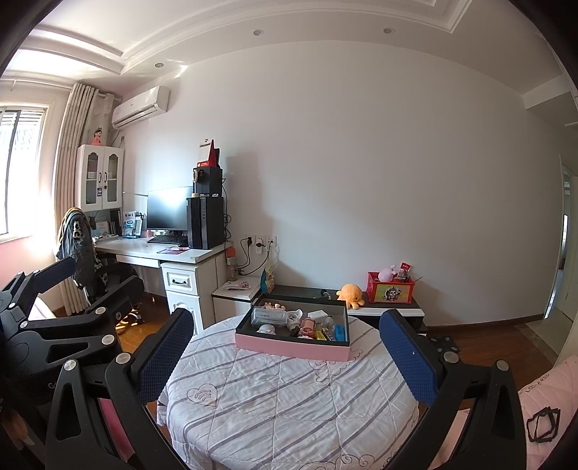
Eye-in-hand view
- i need the depth for the pink box seen at (293, 347)
Answer in cm. Leave out the unit.
= 50
- dist the pink box seen at (293, 347) to the spot at pixel (362, 148) in cm? Leave out the unit.
= 153
- Who is nearer to the camera, the white desk seen at (158, 257) or the striped quilted cover seen at (289, 405)?
= striped quilted cover
- Which of these is closer to the viewer: the spot at pixel (328, 65) or the spot at pixel (164, 299)?
= spot at pixel (328, 65)
